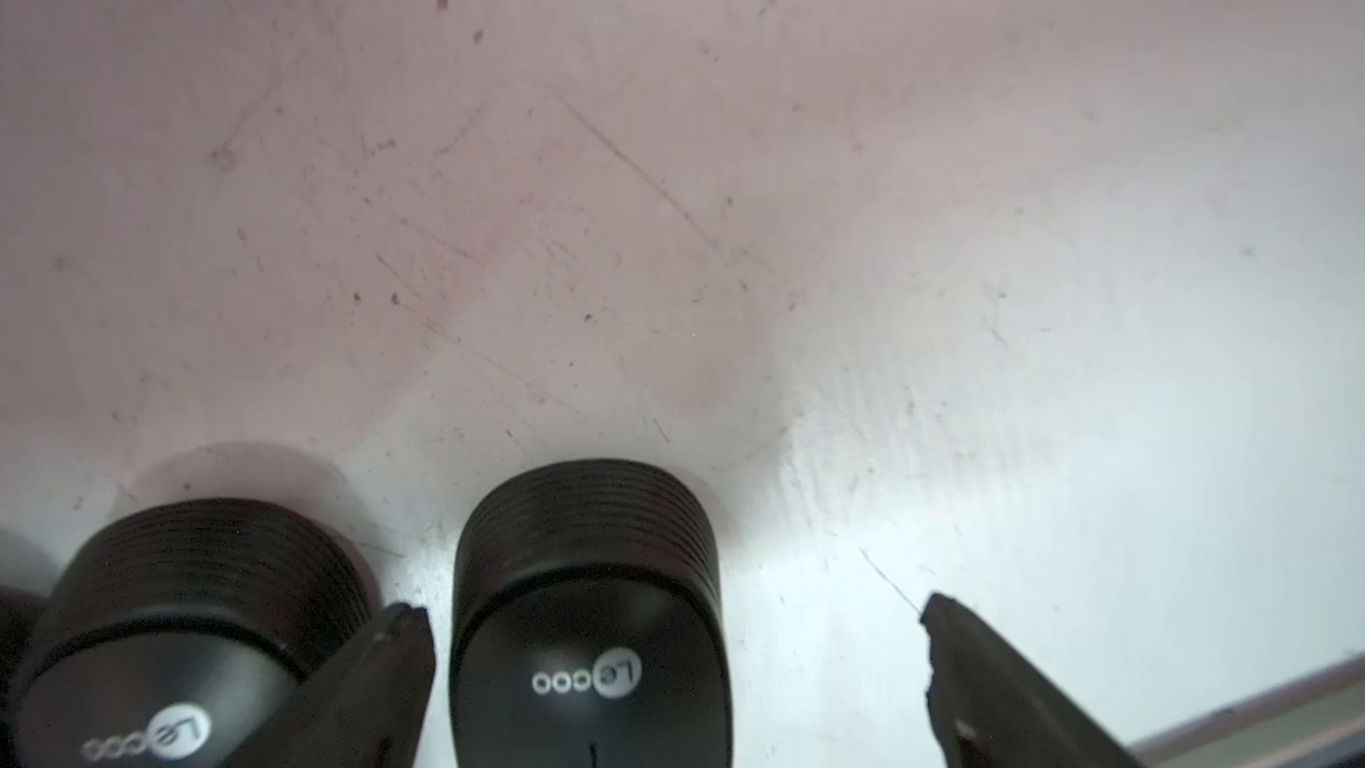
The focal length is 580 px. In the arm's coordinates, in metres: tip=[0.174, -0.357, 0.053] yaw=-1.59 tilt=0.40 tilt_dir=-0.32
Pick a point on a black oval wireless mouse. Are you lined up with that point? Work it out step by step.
Black oval wireless mouse: at (591, 679)
Going straight down, the gripper lands at: (657, 572)
Offset right in the picture ~ -0.014 m
Offset up in the picture ~ -0.019 m
Picture right, in the arm's axes = (cos(yaw), sin(yaw)) = (cos(-1.59), sin(-1.59)) = (-0.019, -1.000)
Picture up, in the arm's axes = (-sin(yaw), cos(yaw)) = (1.000, -0.019)
Move = offset right * picture right + offset up * picture up = -0.014 * (-0.019, -1.000) + (-0.019) * (1.000, -0.019) = (-0.019, 0.014) m
New position = tip + move = (0.174, -0.357) + (-0.019, 0.014) = (0.155, -0.343) m
Length of the move = sqrt((-0.019)**2 + 0.014**2) = 0.024 m
Lined up (within 0.02 m)? 0.024 >= 0.02, so no
